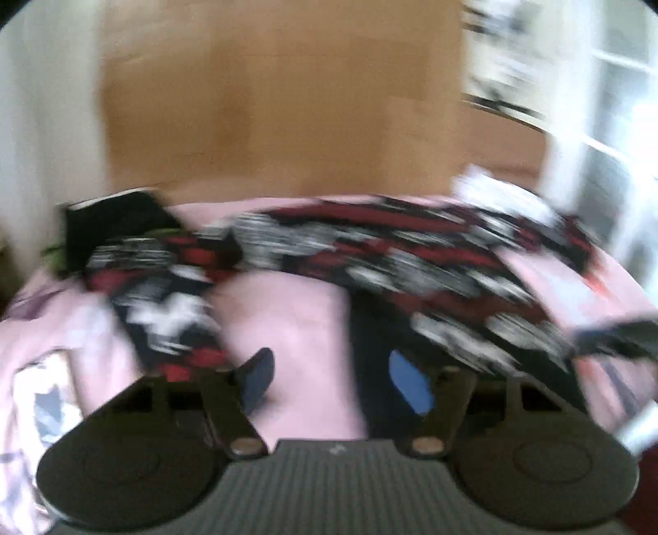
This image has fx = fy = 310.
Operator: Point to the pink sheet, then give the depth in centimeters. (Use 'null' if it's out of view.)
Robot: (288, 321), 29 centimeters
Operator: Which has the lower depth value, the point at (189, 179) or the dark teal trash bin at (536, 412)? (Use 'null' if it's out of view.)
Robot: null
